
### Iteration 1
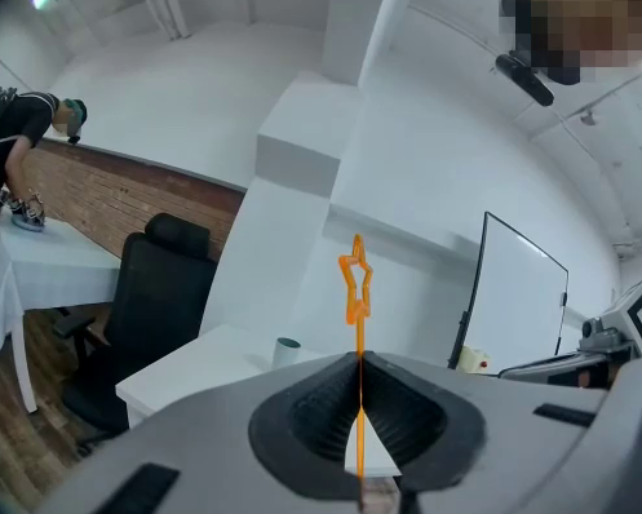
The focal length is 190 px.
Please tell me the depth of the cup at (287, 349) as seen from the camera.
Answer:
0.549 m
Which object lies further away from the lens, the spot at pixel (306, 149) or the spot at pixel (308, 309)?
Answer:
the spot at pixel (308, 309)
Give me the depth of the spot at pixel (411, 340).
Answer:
1.048 m

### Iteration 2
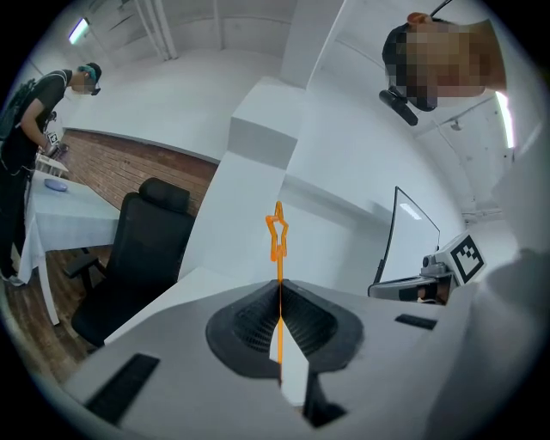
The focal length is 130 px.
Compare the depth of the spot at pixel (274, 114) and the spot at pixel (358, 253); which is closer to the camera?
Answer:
the spot at pixel (274, 114)

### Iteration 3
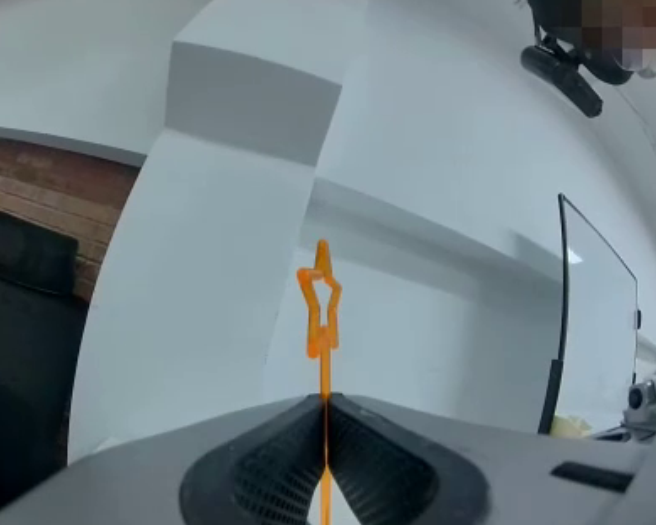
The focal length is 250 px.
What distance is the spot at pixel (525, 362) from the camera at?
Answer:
0.933 m
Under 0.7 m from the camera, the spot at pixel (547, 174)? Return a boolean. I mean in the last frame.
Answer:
false

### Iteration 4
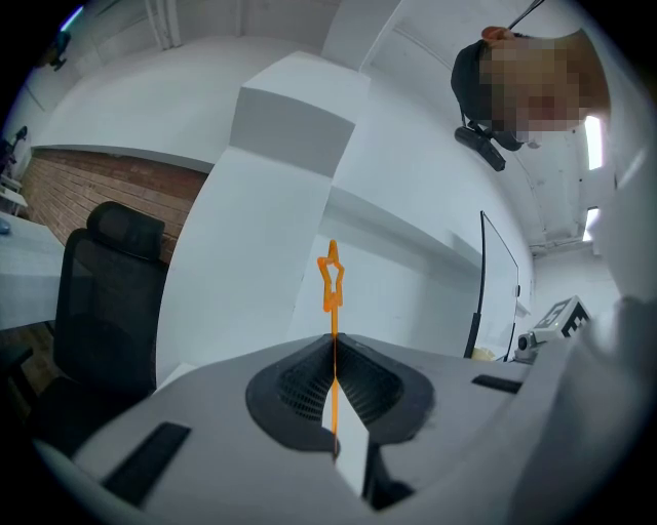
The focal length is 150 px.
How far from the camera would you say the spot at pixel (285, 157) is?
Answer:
0.459 m
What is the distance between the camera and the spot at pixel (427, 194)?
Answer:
0.723 m
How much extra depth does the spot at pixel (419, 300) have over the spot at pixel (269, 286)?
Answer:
0.402 m
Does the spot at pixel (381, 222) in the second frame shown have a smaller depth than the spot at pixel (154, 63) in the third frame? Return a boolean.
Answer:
false

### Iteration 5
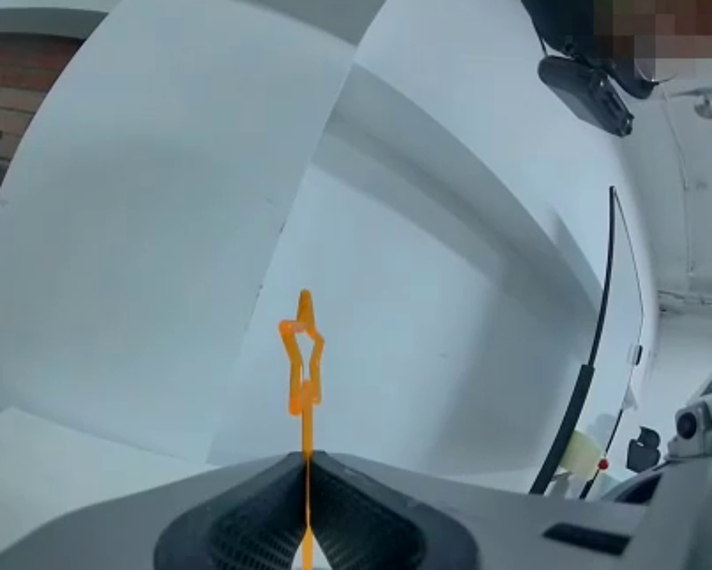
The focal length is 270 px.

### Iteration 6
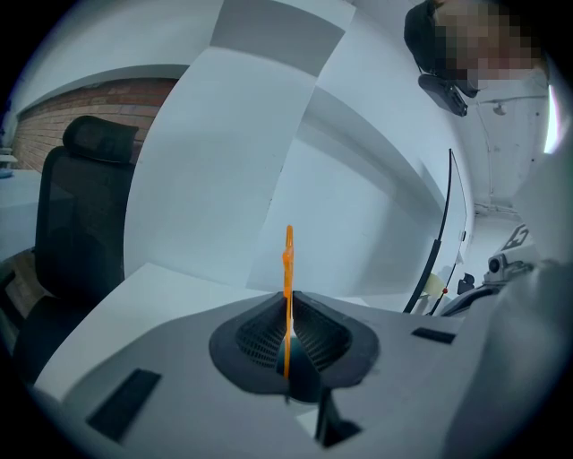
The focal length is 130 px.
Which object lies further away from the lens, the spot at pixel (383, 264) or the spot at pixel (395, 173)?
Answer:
the spot at pixel (383, 264)
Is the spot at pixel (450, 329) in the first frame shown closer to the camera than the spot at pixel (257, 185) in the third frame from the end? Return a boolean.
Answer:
false
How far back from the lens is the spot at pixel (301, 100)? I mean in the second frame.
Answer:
0.881 m
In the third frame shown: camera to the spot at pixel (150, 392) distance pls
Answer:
0.414 m
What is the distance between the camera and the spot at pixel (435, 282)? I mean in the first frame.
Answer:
1.090 m
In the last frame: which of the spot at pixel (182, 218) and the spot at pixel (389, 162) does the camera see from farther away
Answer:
the spot at pixel (389, 162)
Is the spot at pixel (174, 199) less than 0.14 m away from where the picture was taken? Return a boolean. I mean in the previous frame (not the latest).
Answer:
false
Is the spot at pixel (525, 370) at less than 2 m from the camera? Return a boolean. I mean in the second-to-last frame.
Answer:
true
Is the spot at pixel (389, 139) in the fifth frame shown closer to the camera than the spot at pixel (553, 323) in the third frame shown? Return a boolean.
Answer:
true
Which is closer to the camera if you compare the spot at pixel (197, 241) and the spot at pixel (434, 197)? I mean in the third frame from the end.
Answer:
the spot at pixel (197, 241)
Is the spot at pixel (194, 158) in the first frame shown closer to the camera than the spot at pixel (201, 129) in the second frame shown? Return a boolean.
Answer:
false
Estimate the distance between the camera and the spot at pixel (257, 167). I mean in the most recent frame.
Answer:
0.318 m
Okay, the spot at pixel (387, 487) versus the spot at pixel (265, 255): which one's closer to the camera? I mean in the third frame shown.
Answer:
the spot at pixel (387, 487)
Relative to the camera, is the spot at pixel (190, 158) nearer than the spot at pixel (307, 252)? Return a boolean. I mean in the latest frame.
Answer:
true
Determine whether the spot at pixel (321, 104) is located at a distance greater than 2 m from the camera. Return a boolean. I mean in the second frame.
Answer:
false
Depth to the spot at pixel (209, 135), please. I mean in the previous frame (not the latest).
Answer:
0.296 m
